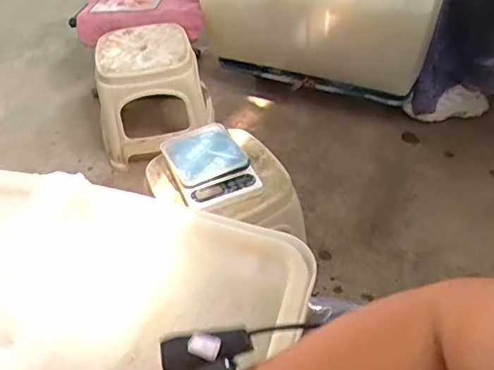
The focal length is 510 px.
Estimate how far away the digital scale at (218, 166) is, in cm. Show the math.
Edges: (194, 129), (228, 204)
Physical size ≈ 14.7 cm
Apparent size = √((228 − 194)² + (204 − 129)²) = 82 px
Depth = focal length × physical size / apparent size = 510 × 14.7 / 82 = 91.4 cm
